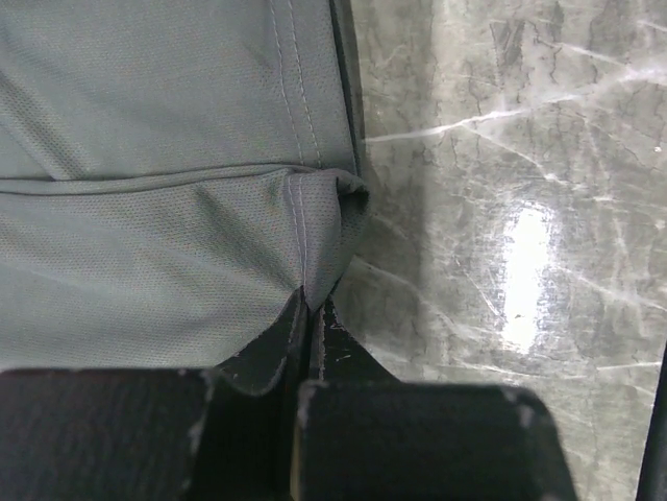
Check whether the point at <83, 343> lies at a greater depth than the point at <492, 328>.
Answer:
Yes
distance camera the point at <519, 228>
(in cm)
Answer:
13.2
Say whether the point at <132, 45> is located less than 8 cm from the camera that shot this.
Answer:
No
Who is nearer to the camera, the point at <213, 259> or the point at <577, 338>?
Answer:
point at <577, 338>
Tell me the distance from the camera to the point at <270, 349>. (in cm)
Answer:
9.2
